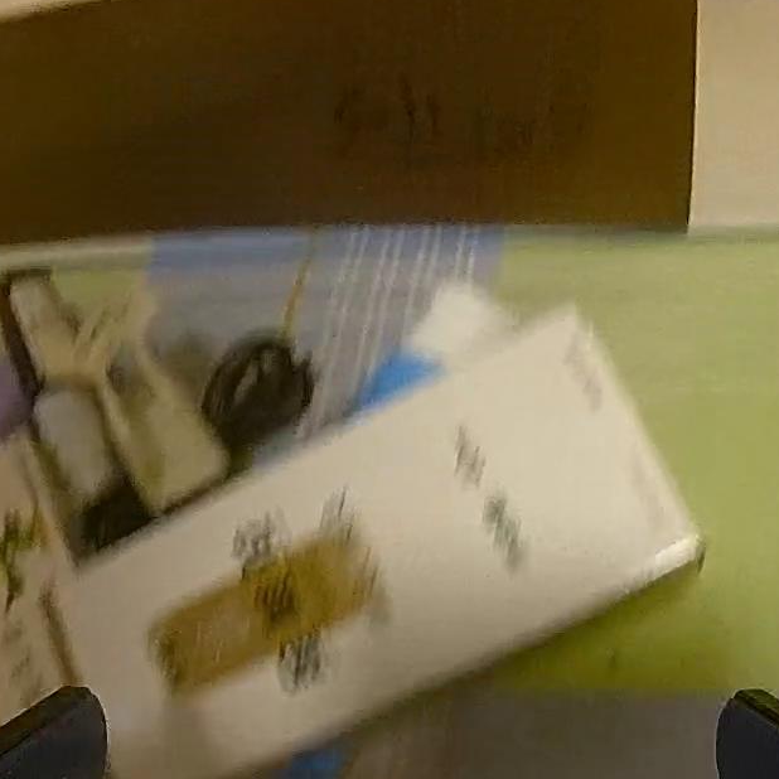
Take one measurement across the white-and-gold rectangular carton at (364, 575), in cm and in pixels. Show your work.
Actual size ≈ 5.9 cm
Edge pixels: (299, 446), (424, 692)
Size in pixels = √((424 - 299)² + (692 - 446)²) = 276 px
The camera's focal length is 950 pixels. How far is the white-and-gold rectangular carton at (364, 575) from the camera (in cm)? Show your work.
Distance from the camera = focal length × actual size / size in pixels = 950 × 5.9 / 276 = 20.3 cm
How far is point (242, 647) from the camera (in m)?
0.197
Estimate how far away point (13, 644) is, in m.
0.253
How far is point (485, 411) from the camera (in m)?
0.194
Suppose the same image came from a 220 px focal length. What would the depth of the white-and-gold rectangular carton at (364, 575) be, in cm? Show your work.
Distance from the camera = focal length × actual size / size in pixels = 220 × 5.9 / 276 = 4.7 cm
